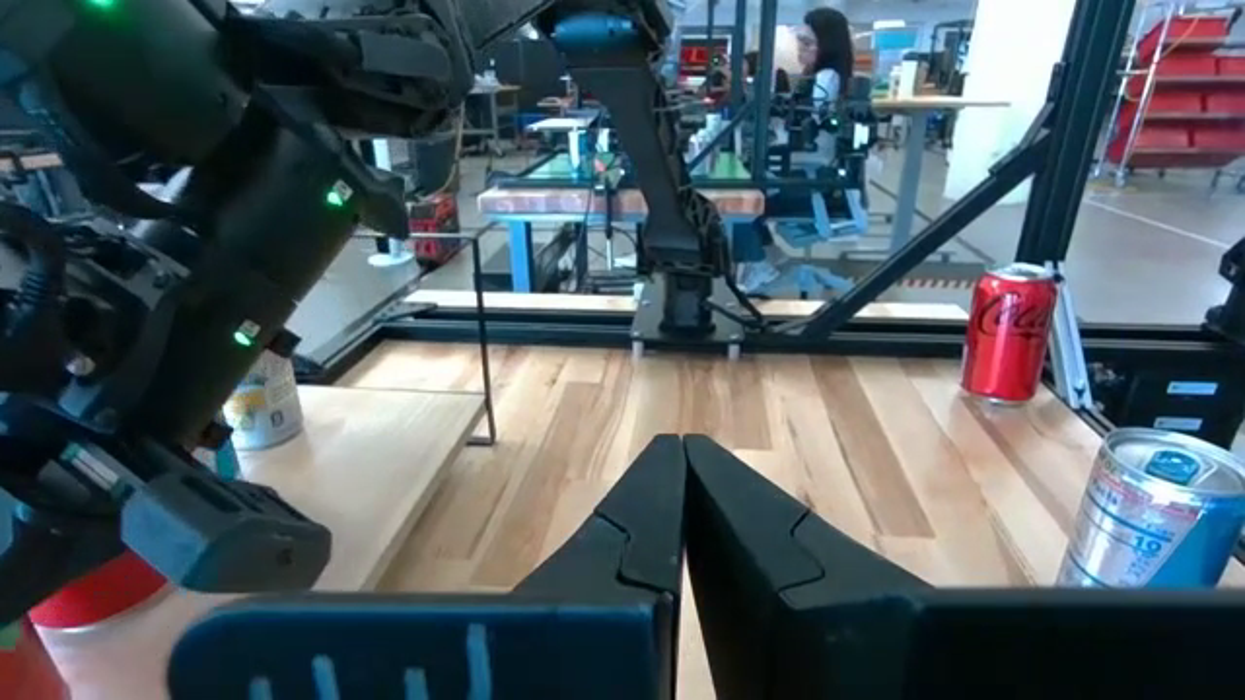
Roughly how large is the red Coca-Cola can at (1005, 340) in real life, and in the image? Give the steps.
Actual span ~ 12.9 cm
Opposite edges: (994, 401), (1021, 264)
Apparent span = sqrt((1021 - 994)**2 + (401 - 264)**2) = 140 px
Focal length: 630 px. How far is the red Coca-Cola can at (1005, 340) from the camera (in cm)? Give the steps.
Distance from the camera = focal length * actual span / apparent span = 630 * 12.9 / 140 = 58.0 cm
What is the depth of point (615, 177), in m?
1.88
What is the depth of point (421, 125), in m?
0.26
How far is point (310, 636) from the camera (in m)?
0.04
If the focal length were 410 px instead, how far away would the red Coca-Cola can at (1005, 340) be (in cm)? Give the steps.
Distance from the camera = focal length * actual span / apparent span = 410 * 12.9 / 140 = 37.8 cm
